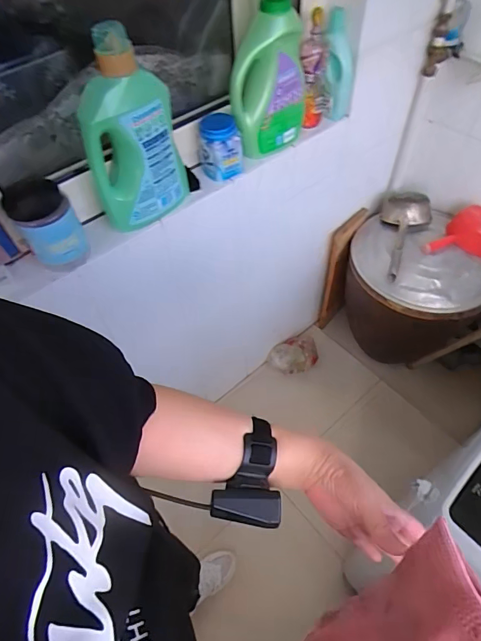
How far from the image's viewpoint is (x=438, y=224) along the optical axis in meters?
1.339

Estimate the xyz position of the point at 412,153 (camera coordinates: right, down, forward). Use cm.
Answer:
(58.9, -57.1, 138.7)

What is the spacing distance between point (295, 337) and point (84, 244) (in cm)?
101.5

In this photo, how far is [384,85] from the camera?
44.19 inches

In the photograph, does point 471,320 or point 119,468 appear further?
point 471,320

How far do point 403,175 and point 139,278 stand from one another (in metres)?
1.006

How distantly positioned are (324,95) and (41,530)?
105.1cm

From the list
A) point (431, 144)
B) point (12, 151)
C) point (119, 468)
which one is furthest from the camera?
point (431, 144)

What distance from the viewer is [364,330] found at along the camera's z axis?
5.119ft

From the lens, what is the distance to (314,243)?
57.61 inches

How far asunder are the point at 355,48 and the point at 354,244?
61.0 cm

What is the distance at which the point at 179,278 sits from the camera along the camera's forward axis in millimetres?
1217

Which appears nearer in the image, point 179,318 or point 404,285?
point 404,285

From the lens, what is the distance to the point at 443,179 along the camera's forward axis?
137.9cm

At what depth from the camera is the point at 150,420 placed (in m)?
0.379

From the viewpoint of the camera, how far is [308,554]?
4.039 ft

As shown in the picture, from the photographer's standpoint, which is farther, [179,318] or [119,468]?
[179,318]

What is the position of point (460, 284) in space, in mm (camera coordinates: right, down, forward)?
(655, -106, 1205)

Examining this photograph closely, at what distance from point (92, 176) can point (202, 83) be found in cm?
59.5

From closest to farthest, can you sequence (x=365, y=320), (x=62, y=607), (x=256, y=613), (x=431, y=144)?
(x=62, y=607), (x=256, y=613), (x=431, y=144), (x=365, y=320)

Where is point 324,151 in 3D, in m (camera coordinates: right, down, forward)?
(0.230, -0.465, 1.115)

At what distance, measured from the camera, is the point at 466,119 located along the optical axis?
1.183 metres

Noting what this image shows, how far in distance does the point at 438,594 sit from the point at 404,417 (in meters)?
1.305
